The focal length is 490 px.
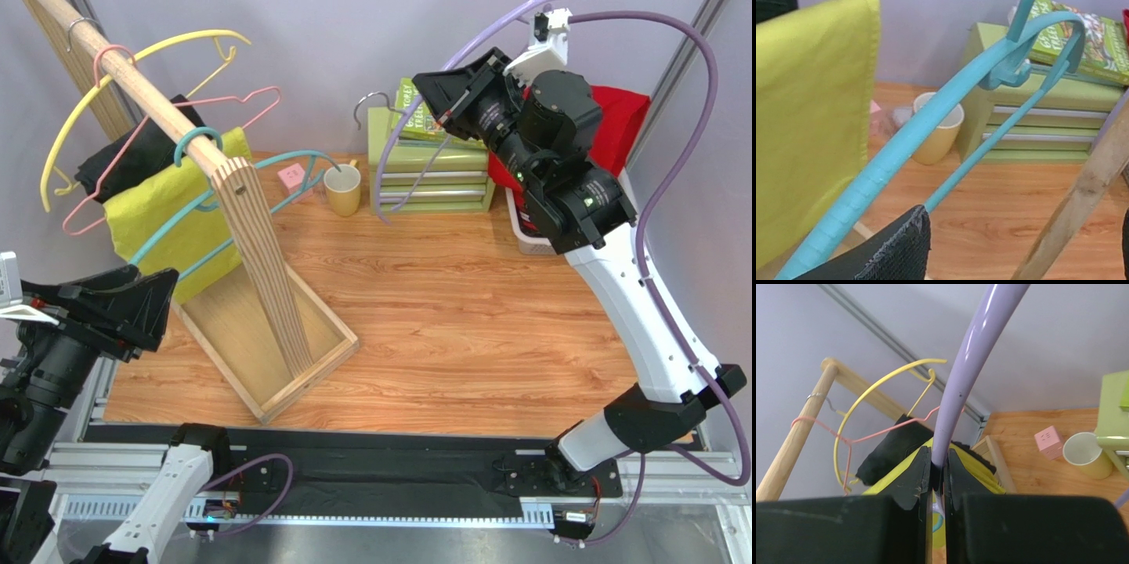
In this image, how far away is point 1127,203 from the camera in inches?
34.99

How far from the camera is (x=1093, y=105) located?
32.09 inches

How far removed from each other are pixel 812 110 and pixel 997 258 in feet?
1.289

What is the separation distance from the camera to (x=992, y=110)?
782 millimetres

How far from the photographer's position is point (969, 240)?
2.478 feet

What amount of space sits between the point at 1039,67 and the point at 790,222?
433mm

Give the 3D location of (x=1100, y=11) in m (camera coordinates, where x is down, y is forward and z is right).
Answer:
(-0.252, 0.919, 0.307)

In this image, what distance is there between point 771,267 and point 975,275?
0.891ft

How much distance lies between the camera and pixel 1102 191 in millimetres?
242

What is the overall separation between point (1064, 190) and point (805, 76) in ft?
1.866

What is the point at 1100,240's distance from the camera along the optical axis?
0.810m

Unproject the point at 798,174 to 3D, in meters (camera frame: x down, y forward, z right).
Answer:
(0.034, 0.512, -0.139)

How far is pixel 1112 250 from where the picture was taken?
2.632 ft

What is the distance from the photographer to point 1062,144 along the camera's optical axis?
35.27 inches

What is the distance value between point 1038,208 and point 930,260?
8.70 inches

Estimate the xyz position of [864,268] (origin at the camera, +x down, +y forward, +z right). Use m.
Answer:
(0.025, 0.099, -0.015)

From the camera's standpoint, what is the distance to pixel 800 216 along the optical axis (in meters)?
0.555

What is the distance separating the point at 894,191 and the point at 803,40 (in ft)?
1.305
